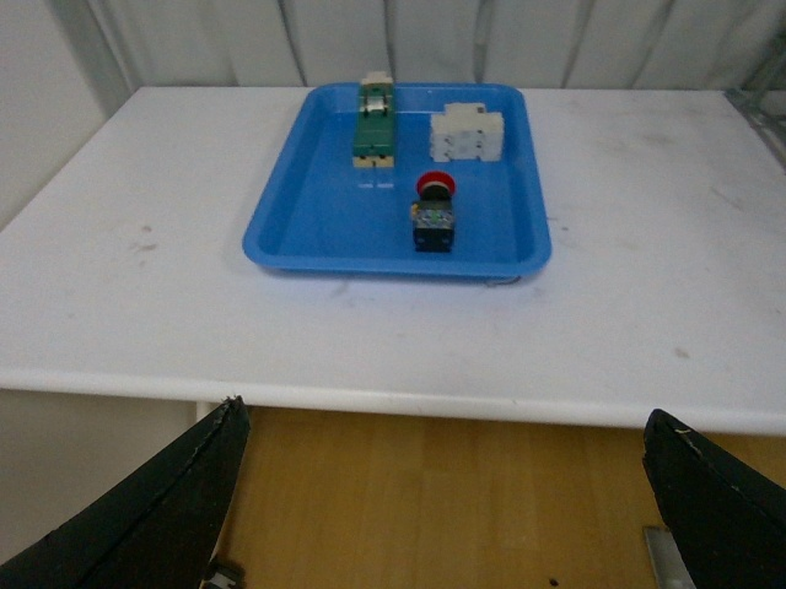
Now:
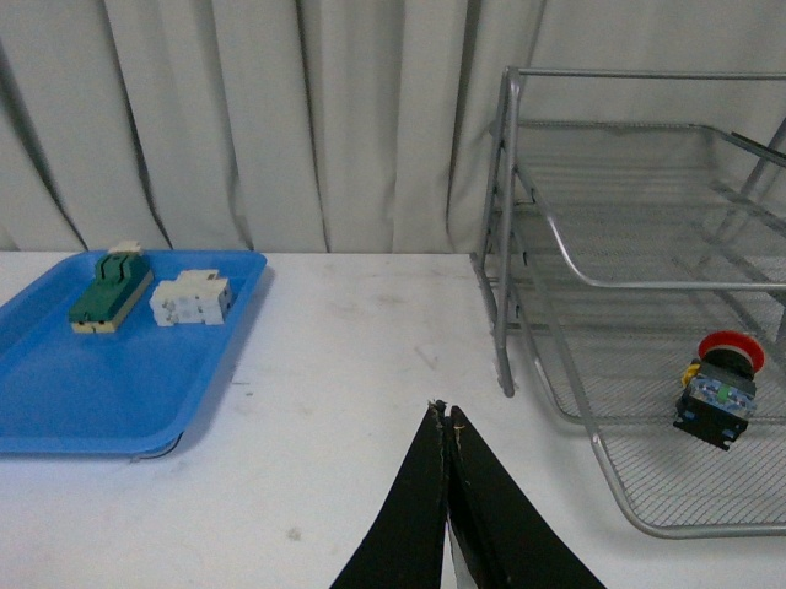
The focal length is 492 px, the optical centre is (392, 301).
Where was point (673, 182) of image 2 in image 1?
out of view
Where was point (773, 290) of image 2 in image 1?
out of view
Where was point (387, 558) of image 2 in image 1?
on the gripper
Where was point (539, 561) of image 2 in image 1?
on the gripper
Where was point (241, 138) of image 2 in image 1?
out of view
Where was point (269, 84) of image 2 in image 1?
out of view
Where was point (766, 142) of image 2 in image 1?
out of view
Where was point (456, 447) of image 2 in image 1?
on the gripper
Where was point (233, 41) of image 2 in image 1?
out of view
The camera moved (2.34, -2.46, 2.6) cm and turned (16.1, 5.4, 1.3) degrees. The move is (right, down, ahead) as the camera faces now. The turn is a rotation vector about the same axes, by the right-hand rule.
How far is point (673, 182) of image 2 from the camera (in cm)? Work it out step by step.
Same point in image 1: out of view, so can't triangulate
Depth by eye ~ 61.1 cm
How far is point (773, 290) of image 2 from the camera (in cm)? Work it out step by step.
Same point in image 1: out of view, so can't triangulate
Depth by eye ~ 32.2 cm
